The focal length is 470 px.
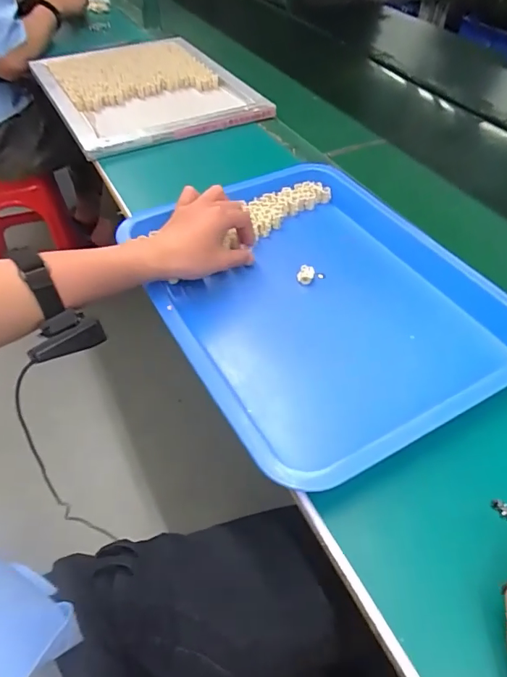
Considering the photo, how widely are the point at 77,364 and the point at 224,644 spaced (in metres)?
0.762

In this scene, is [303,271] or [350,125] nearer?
[303,271]

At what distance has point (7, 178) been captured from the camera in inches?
54.72

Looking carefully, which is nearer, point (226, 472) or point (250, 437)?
point (250, 437)

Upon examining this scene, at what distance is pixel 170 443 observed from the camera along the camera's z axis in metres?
1.096

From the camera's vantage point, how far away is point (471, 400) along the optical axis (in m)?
0.427

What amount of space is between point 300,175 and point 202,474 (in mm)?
712

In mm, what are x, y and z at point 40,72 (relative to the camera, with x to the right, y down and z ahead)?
(-460, -574, 1009)

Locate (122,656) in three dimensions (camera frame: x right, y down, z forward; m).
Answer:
(-0.118, 0.285, 0.420)

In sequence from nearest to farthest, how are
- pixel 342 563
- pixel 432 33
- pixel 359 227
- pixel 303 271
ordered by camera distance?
pixel 342 563 → pixel 303 271 → pixel 359 227 → pixel 432 33

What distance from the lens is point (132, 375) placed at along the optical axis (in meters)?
1.052

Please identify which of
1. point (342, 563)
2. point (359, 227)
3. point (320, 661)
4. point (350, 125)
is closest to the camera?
point (342, 563)

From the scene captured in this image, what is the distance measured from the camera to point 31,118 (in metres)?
1.280

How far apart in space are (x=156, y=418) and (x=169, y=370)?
0.426ft

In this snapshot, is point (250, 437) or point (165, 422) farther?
point (165, 422)

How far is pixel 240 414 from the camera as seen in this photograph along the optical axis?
16.83 inches

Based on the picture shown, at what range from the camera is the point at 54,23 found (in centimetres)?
126.0

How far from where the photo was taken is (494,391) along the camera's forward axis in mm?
436

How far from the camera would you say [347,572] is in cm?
37.0

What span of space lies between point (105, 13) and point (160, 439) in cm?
127.4

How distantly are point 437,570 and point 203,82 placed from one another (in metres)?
1.020

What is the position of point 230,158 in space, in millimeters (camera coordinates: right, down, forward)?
(-44, -348, 905)

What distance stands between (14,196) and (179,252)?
48.80 inches
